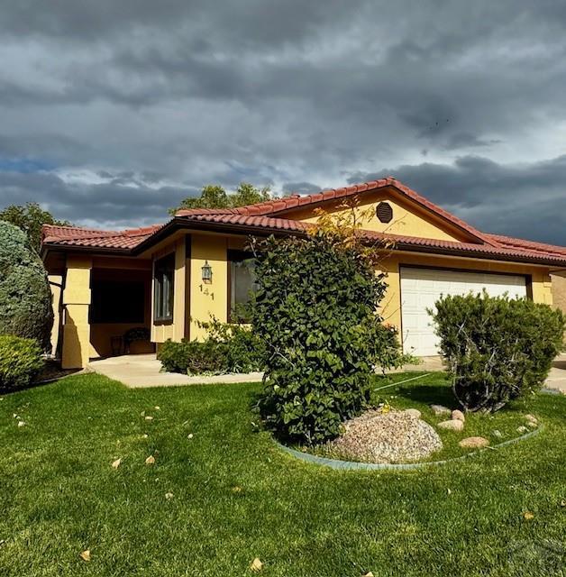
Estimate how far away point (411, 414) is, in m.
4.430
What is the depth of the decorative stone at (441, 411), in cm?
525.8
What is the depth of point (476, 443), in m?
4.113
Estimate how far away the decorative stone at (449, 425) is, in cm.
455.5
